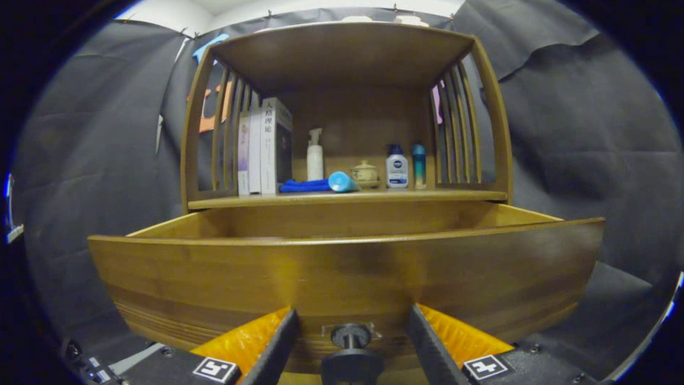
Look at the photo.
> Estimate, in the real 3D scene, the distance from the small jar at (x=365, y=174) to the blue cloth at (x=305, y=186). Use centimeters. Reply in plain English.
The distance of the small jar at (x=365, y=174) from the blue cloth at (x=305, y=186) is about 15.5 cm.
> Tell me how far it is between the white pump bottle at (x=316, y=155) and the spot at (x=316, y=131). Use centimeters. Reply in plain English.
Measured in 3D, the distance from the white pump bottle at (x=316, y=155) to the spot at (x=316, y=131) is 8.3 cm.
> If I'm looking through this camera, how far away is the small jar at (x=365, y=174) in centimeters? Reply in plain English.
The distance from the camera to the small jar at (x=365, y=174) is 58.6 cm.
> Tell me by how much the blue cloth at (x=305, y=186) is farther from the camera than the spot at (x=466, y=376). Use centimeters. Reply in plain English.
The distance from the camera to the blue cloth at (x=305, y=186) minus the distance to the spot at (x=466, y=376) comes out to 48.7 cm.
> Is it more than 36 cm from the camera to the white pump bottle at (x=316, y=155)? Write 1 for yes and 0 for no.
1
